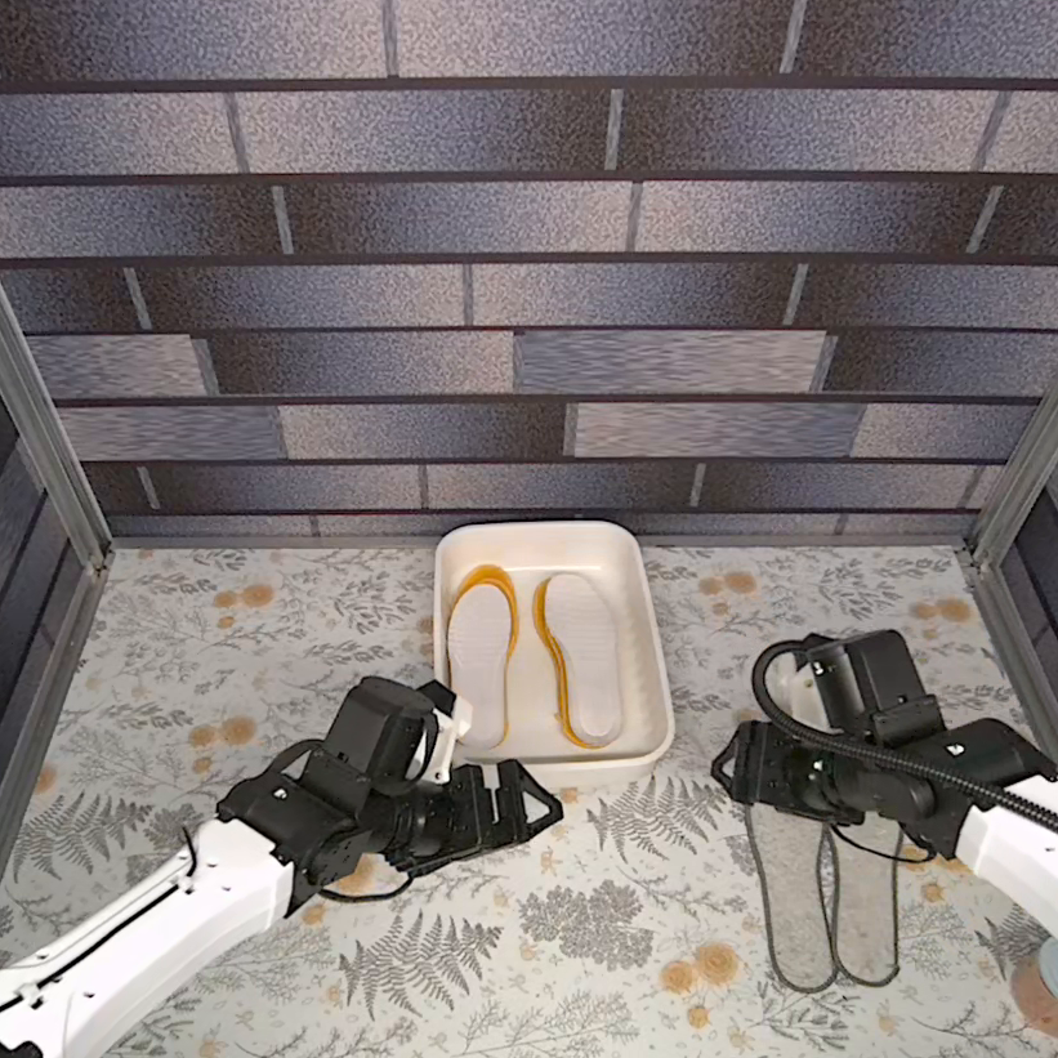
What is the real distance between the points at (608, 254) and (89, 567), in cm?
79.5
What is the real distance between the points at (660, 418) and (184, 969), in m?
0.85
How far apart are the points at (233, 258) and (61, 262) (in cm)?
17.8
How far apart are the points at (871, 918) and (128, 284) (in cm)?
100.0
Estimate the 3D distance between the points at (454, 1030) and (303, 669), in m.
0.45
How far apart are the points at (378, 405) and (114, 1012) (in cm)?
79.7
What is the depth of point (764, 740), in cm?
73.1
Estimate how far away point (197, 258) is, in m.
0.97
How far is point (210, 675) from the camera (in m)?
1.10
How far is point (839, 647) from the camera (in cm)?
64.9
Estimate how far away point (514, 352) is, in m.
1.07
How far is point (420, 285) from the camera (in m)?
1.00
